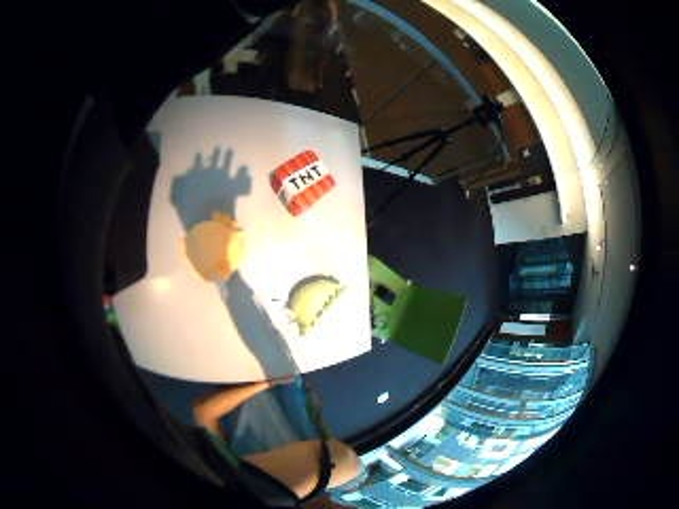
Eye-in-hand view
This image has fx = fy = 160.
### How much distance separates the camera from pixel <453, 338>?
0.663 metres

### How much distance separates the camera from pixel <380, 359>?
1.515 metres

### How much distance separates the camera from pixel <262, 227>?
0.362 metres

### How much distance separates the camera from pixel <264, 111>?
0.357 metres

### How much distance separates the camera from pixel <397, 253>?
1.688 metres

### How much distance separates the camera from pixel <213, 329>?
0.279 metres

